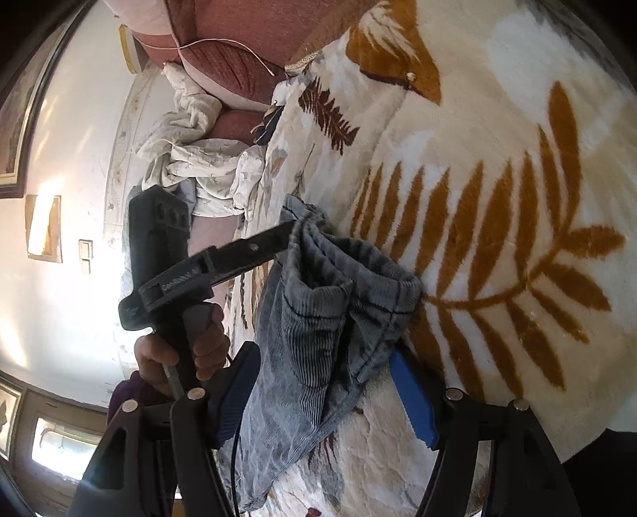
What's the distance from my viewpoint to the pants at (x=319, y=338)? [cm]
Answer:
Approximately 10.9 centimetres.
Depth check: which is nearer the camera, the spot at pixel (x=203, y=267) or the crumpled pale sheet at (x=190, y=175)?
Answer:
The spot at pixel (x=203, y=267) is nearer the lens.
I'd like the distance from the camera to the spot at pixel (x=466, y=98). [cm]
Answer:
I'd say 7.0 centimetres.
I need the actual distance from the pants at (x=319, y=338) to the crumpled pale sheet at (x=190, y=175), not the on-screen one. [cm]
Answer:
Straight line: 63.8 centimetres.
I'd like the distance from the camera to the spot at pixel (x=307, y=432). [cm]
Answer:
Its depth is about 14.8 centimetres.
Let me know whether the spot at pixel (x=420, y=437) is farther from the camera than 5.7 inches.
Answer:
no
